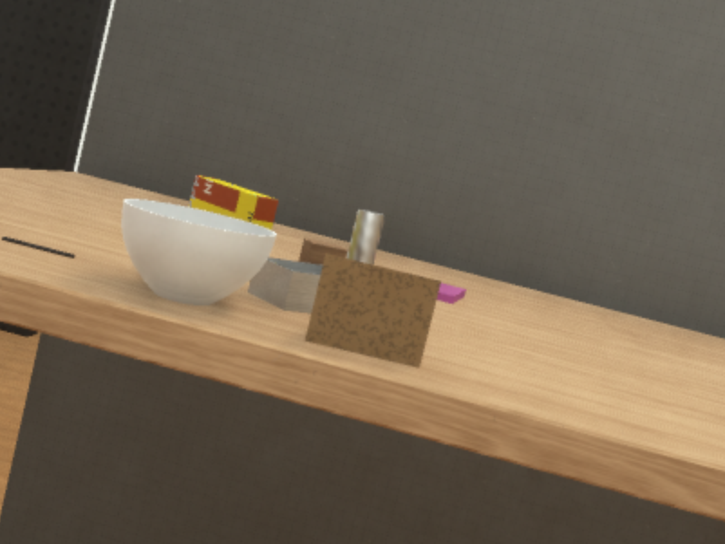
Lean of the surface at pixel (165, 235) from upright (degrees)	10°
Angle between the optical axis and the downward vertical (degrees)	83°
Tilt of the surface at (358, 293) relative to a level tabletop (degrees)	90°
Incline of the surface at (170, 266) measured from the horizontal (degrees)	58°
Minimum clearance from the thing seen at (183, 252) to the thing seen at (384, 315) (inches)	1.8 inches
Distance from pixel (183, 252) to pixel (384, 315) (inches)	5.1 inches
